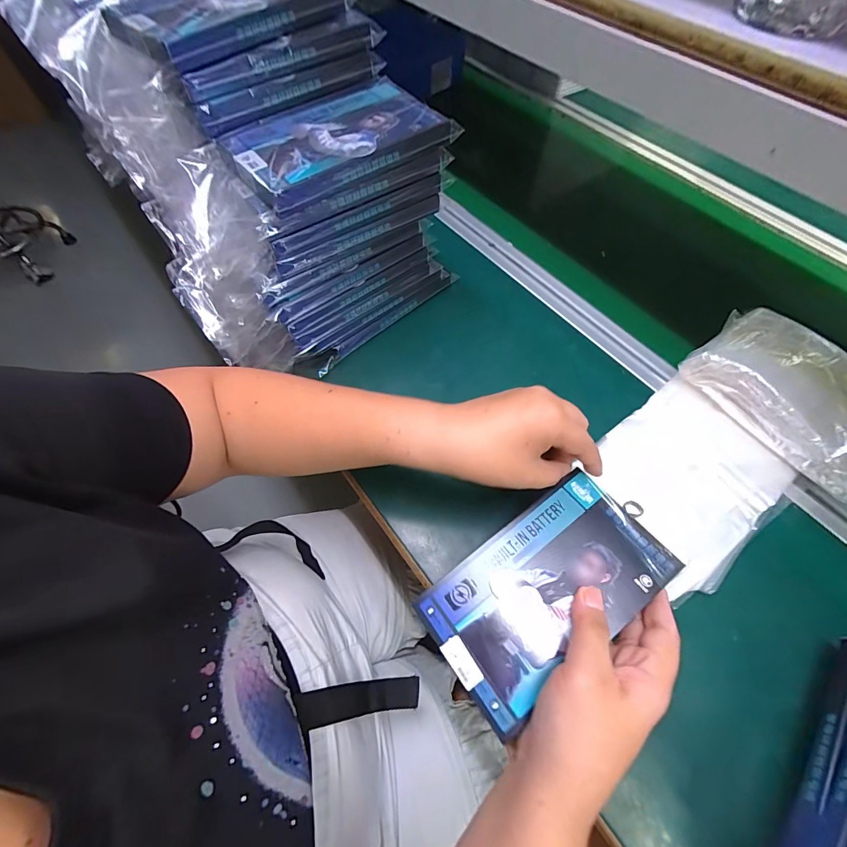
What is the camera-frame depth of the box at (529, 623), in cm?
26.4
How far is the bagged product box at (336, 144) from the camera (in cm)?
31.5
